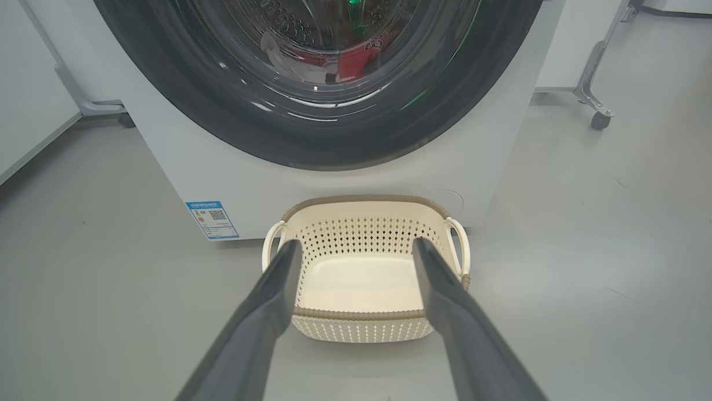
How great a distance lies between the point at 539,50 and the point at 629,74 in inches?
60.58

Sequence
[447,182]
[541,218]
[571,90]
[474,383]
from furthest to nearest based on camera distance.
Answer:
[571,90] → [541,218] → [447,182] → [474,383]

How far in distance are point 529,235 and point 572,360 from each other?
0.866 feet

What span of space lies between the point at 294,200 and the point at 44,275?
577 millimetres

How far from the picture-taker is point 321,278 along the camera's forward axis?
1.760 ft

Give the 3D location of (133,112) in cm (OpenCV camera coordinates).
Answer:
(-31.6, -12.6, 39.6)

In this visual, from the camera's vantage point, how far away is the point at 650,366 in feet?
1.365

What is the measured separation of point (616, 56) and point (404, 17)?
1.918 m

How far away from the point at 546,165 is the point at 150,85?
93.4cm

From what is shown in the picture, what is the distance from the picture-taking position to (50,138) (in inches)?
34.01

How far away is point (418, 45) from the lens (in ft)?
1.204

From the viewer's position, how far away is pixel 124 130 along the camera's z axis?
3.290 feet

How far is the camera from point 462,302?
0.072m

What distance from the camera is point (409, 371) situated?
1.390 feet

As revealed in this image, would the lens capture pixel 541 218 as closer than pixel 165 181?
Yes

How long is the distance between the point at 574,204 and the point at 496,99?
1.556 feet

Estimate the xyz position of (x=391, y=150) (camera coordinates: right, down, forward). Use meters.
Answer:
(0.050, -0.070, 0.406)

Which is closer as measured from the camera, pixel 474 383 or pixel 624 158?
pixel 474 383

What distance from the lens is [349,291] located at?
52.0 cm

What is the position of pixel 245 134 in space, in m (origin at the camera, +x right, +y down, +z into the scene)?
(-0.153, -0.090, 0.392)

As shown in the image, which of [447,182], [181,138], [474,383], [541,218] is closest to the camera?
[474,383]

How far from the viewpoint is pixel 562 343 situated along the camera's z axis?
44.9cm

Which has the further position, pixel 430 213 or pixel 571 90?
pixel 571 90
